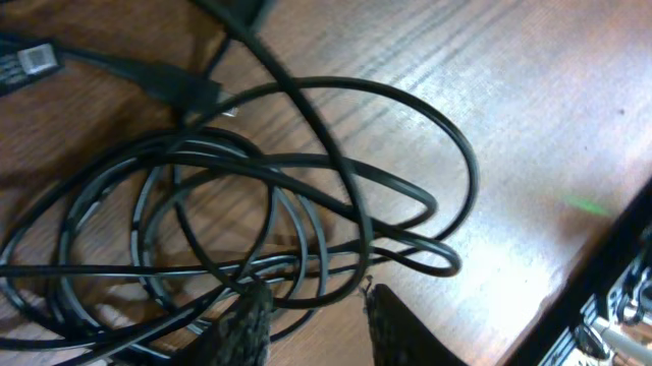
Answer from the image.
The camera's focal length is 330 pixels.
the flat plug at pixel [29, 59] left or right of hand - Left
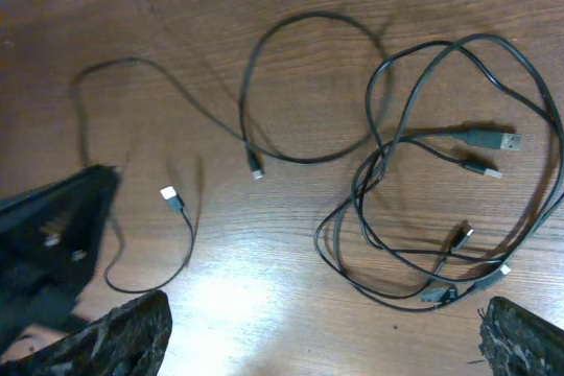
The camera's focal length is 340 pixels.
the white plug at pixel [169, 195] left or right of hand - Left
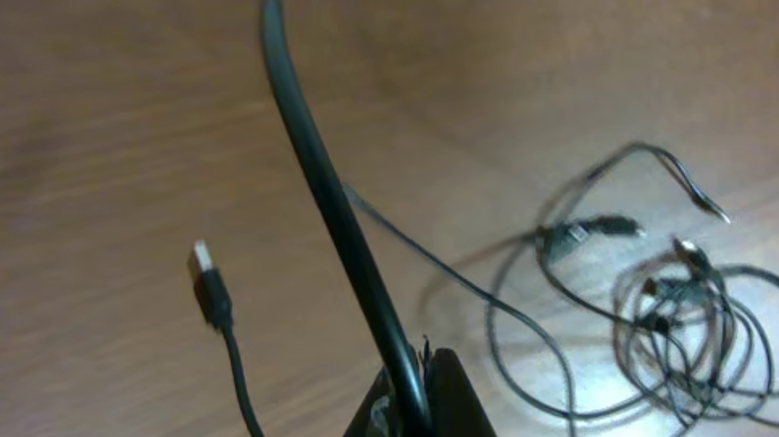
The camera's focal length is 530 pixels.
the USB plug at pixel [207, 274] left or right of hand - Left
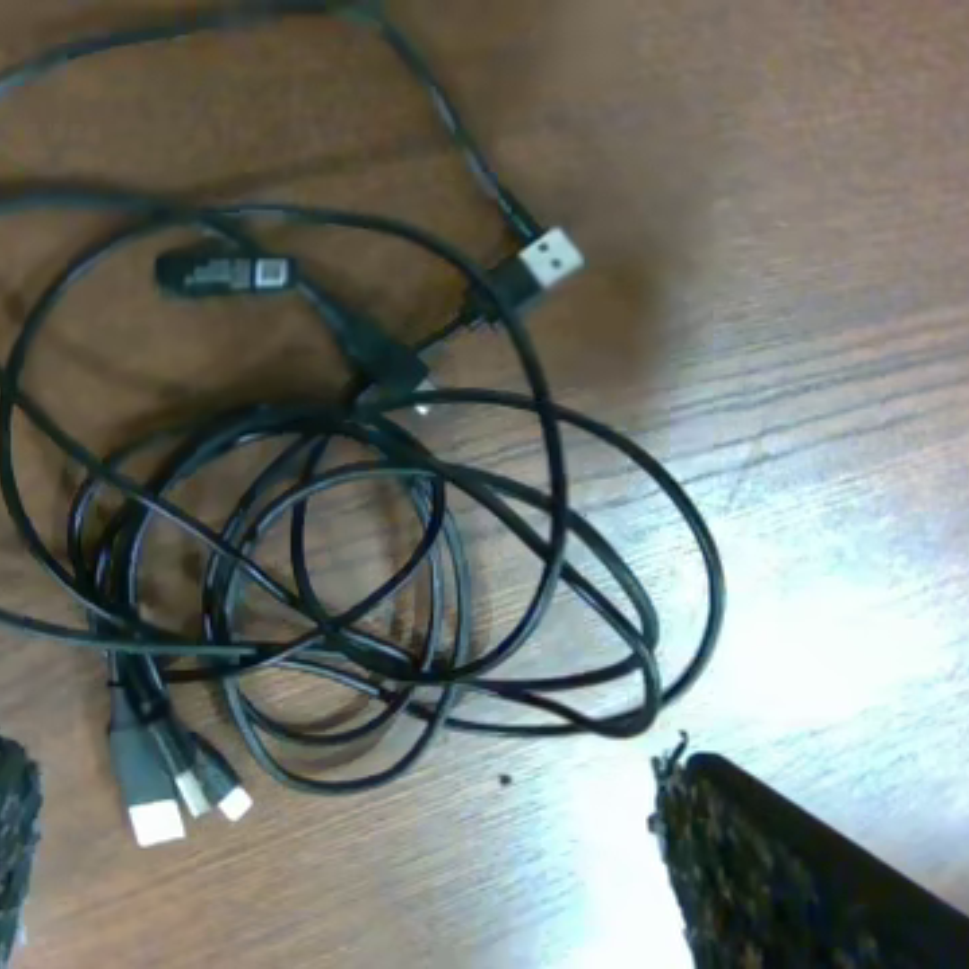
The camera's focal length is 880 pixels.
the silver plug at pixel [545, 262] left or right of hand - Right
